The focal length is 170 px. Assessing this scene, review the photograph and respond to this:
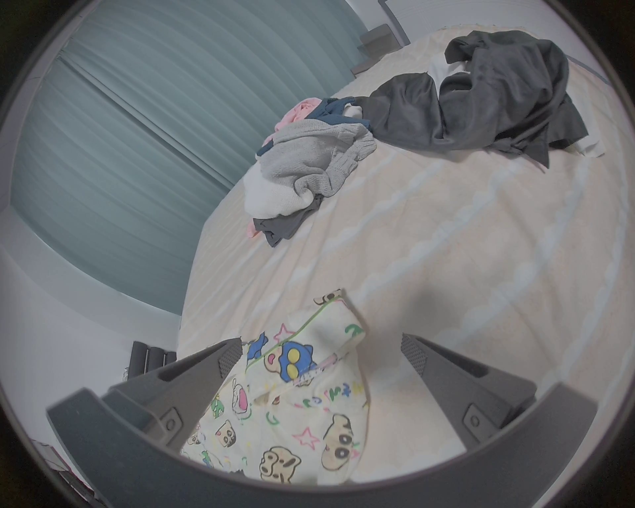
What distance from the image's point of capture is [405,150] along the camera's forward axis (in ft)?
0.71

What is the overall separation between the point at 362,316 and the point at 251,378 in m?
0.13

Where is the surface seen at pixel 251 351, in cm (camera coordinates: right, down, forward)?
(-7.3, 10.8, 16.9)

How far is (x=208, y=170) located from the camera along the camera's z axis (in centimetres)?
100.4

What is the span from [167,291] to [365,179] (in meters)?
2.12

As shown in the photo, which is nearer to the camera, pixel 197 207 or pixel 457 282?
pixel 457 282

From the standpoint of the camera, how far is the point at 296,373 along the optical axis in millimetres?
141

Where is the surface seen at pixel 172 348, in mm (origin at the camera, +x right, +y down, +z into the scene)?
(-1537, 996, 1328)

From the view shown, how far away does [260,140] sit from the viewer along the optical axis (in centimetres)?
105.2

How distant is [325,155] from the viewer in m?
0.27

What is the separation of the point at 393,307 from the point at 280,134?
1.106ft

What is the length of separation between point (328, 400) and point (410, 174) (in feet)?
0.88

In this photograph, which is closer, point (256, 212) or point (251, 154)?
point (256, 212)

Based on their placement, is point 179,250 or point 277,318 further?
point 179,250

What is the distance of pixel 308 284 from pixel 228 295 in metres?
0.23

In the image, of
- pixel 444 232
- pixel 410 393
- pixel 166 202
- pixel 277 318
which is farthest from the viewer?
pixel 166 202

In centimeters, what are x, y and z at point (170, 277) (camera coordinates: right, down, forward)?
(-147.9, 23.1, 138.8)

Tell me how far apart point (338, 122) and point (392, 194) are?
177 millimetres

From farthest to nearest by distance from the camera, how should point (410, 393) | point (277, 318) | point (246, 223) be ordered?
point (246, 223), point (277, 318), point (410, 393)

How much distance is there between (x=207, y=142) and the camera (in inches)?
35.79

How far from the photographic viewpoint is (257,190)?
260 mm

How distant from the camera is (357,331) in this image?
12.9cm

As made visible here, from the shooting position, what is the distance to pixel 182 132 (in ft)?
2.58
